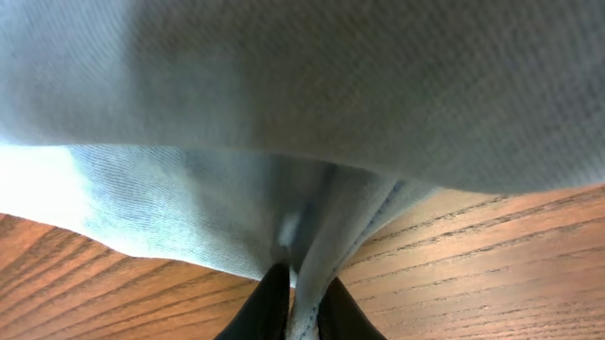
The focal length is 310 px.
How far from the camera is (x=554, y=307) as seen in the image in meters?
0.089

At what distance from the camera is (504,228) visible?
0.075 metres

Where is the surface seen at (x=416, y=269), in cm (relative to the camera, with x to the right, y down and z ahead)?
(3.4, 2.9, 8.8)

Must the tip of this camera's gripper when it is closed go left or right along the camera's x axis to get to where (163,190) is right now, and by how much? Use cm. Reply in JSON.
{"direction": "left", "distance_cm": 3.7}

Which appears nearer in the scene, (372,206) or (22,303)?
(372,206)

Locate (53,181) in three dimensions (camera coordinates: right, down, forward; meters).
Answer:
(-0.068, 0.004, 0.084)

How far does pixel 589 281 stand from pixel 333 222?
0.072 meters

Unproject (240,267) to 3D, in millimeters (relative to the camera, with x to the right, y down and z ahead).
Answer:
(-18, 30, 94)

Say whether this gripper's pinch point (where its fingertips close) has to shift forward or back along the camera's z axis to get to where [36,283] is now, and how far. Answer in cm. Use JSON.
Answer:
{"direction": "forward", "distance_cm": 3.0}

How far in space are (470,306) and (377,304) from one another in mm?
28

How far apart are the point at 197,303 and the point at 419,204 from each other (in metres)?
0.090

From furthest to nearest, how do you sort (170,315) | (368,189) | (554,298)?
(170,315)
(554,298)
(368,189)

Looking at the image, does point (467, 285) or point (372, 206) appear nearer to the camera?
point (372, 206)

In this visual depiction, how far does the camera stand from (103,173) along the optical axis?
0.080m

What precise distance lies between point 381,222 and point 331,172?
0.63 inches

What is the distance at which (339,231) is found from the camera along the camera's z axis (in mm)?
71

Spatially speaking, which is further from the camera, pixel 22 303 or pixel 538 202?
pixel 22 303

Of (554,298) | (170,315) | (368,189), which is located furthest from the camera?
(170,315)

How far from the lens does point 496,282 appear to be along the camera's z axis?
0.284 ft

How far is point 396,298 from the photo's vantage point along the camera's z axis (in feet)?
0.318

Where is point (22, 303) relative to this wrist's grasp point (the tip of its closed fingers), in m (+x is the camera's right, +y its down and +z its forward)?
(-0.124, 0.026, 0.042)

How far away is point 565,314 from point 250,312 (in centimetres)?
9.4

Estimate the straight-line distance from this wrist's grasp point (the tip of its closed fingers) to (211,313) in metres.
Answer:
0.046

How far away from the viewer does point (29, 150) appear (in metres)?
0.078

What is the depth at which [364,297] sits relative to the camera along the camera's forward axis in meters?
0.099

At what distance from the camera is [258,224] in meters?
0.084

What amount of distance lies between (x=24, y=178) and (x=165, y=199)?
0.041m
